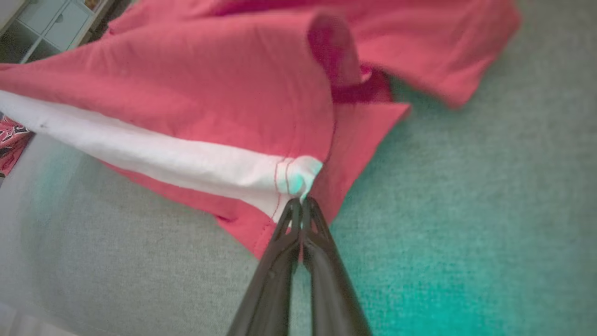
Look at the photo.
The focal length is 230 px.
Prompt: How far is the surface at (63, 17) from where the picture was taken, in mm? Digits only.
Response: 1524

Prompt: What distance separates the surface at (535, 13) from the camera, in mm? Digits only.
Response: 98

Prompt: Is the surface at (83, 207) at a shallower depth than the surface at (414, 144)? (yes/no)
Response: no

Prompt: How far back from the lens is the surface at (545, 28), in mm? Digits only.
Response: 94

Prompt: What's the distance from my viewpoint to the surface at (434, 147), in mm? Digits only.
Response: 99

